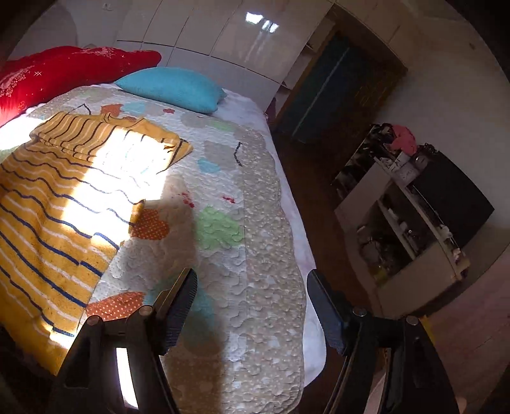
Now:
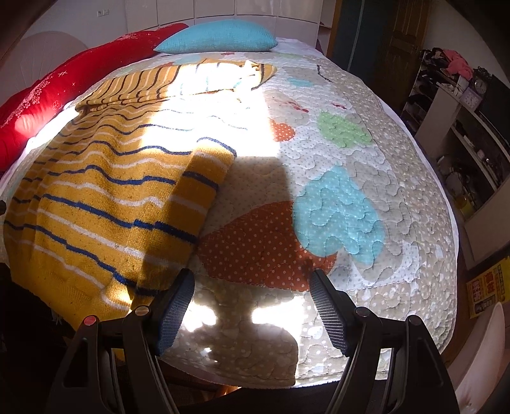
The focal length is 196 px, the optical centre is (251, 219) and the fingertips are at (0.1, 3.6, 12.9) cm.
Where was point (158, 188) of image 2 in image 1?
[67, 264]
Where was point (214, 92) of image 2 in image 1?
[125, 172]
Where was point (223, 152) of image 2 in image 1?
[109, 247]
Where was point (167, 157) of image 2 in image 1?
[76, 237]
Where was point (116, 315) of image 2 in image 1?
[41, 339]
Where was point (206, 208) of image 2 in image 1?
[92, 287]
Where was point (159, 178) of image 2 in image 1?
[69, 257]
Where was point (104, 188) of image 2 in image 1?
[36, 248]
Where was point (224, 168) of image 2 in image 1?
[107, 261]
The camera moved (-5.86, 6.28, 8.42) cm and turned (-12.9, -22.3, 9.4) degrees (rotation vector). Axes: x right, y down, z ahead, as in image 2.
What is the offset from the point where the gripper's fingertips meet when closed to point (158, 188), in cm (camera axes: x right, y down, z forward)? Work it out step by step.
Same point in image 1: (67, 264)
Lens distortion: too large to triangulate
Estimated depth: about 13.9 cm
Right of the camera: about -7.2 cm
Down from the camera: about -2.5 cm
Offset = (right, down, depth) - fingertips = (-7.2, -2.5, 13.9) - (0.1, 3.6, 12.9) = (-7.3, -6.1, 1.0) cm
Between the fingers? no
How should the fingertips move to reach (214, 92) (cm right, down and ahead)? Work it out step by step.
Same point in image 1: (125, 172)
Lens distortion: too large to triangulate
Estimated depth: about 24.4 cm
Right of the camera: about -5.6 cm
Down from the camera: about -19.1 cm
Offset = (right, down, depth) - fingertips = (-5.6, -19.1, 24.4) - (0.1, 3.6, 12.9) = (-5.7, -22.7, 11.5) cm
Between the fingers? no
